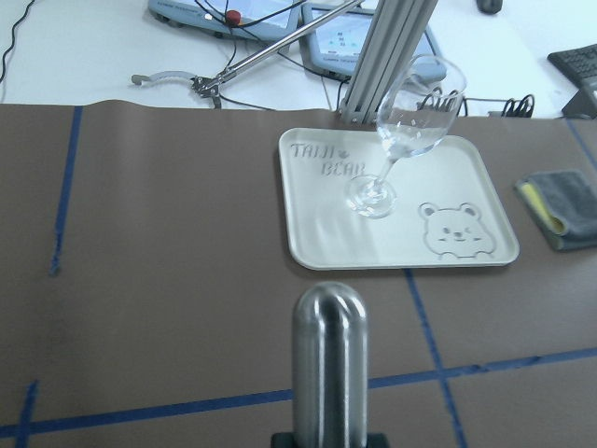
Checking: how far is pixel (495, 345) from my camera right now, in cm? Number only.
50.0
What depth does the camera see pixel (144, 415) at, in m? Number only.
0.391
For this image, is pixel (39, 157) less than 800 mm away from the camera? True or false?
true
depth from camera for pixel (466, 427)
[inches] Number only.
17.4
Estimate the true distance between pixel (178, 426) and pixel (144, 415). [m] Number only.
0.032
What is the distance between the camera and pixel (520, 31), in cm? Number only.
114.0
